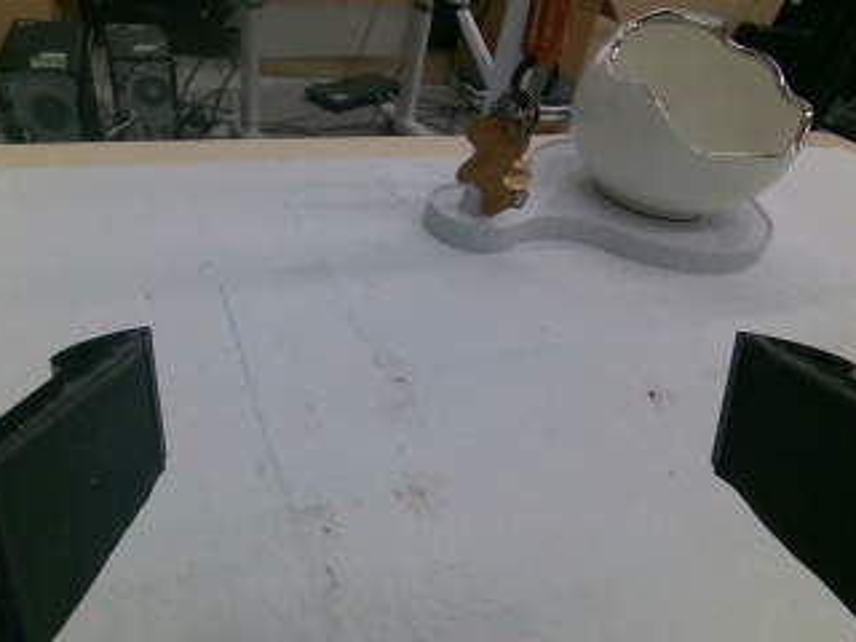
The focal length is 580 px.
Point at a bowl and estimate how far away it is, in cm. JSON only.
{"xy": [694, 121], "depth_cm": 40.5}
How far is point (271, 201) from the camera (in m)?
0.346
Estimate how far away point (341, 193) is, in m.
0.366
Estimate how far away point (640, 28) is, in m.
0.362
